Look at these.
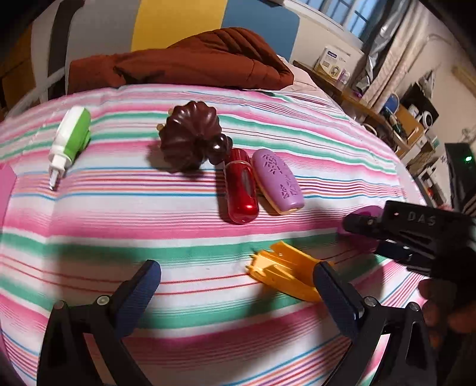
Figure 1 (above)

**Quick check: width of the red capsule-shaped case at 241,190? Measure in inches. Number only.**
1.0

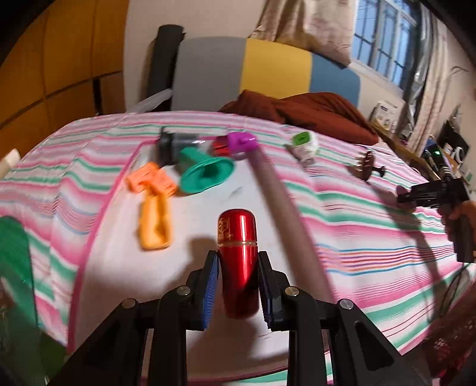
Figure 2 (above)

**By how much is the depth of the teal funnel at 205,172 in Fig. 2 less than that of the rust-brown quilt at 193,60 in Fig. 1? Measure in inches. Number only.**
1.5

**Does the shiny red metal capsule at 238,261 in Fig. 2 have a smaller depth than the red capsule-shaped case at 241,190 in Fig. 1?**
yes

